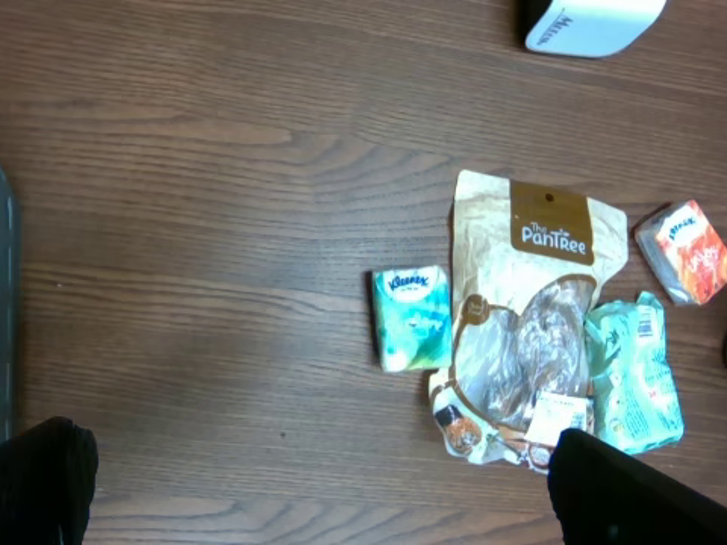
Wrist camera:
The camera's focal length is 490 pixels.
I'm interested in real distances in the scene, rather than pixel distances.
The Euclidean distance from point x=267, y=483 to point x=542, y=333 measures 24.0 centimeters.
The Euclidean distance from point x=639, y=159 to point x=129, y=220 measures 42.9 centimeters.
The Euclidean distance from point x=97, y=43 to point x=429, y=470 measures 41.5 centimeters.
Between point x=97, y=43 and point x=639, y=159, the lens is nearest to point x=97, y=43.
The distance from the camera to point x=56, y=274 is 33.5 centimeters.
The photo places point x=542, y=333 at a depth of 39.1 centimeters.
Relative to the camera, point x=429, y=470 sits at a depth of 39.8 centimeters.
